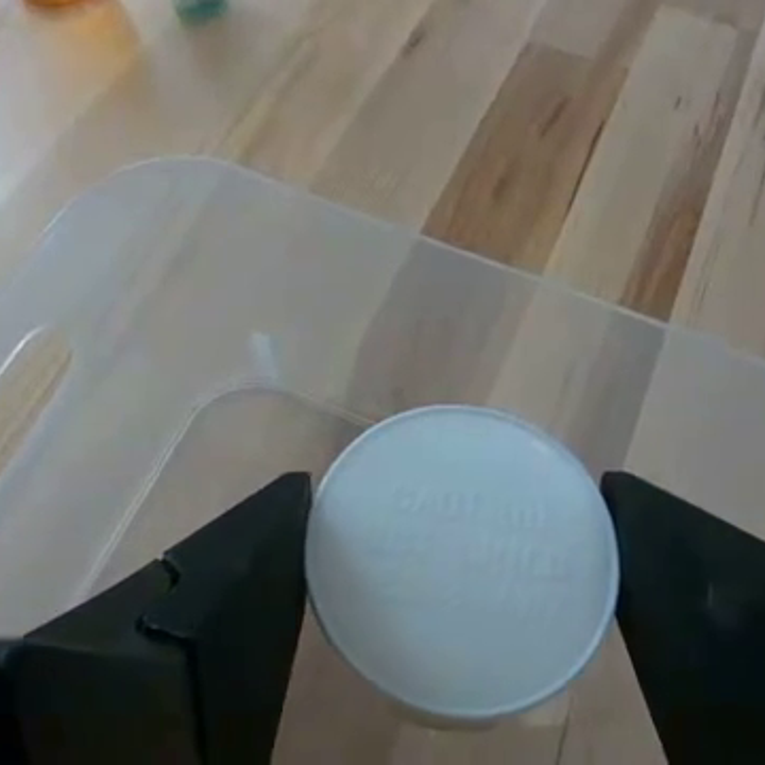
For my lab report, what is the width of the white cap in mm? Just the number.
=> 43
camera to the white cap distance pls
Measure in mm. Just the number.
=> 95
